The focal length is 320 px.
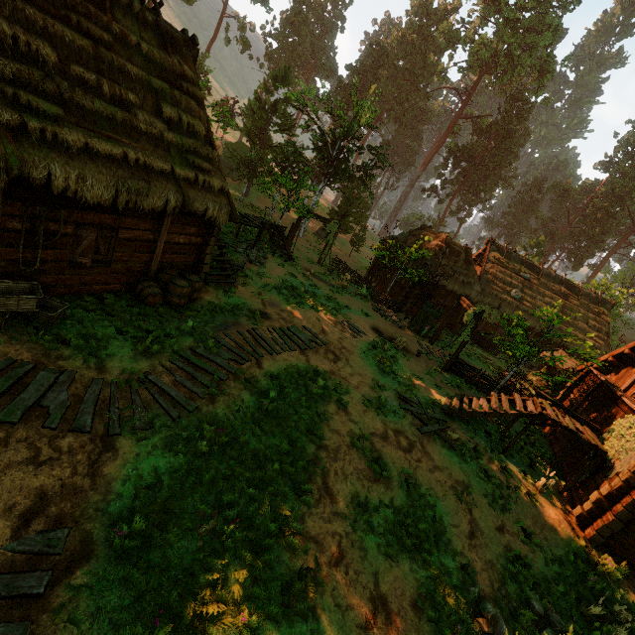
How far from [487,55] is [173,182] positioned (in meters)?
52.5

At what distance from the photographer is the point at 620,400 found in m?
12.2

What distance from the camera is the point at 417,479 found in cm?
909

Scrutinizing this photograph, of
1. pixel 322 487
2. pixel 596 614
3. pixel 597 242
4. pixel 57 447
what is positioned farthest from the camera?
pixel 597 242

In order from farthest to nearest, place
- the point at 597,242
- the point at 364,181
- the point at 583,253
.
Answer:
1. the point at 583,253
2. the point at 597,242
3. the point at 364,181

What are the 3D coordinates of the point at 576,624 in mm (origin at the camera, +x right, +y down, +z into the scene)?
(6419, 7598, 7855)

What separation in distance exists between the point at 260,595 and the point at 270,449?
2715 mm

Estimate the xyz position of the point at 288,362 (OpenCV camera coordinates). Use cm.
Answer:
(-101, 156, 1100)

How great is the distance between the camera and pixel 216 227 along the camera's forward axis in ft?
37.5

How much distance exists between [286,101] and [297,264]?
2390 cm

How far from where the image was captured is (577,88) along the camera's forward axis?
2987 inches

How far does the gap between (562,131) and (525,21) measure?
41.8 meters

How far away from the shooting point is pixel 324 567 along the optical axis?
604 centimetres

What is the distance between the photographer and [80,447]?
5.55 meters

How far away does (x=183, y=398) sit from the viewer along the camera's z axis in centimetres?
745

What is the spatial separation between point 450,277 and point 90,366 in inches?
905

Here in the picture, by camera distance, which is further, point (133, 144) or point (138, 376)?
point (133, 144)

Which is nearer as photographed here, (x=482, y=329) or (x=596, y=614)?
(x=596, y=614)

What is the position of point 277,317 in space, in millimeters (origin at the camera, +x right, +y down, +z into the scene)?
(-1750, -22, 13828)

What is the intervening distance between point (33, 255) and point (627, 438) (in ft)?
59.3

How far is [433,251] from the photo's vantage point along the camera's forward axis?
22.3 meters

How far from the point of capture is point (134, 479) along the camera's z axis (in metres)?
5.65

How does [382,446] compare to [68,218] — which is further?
[382,446]
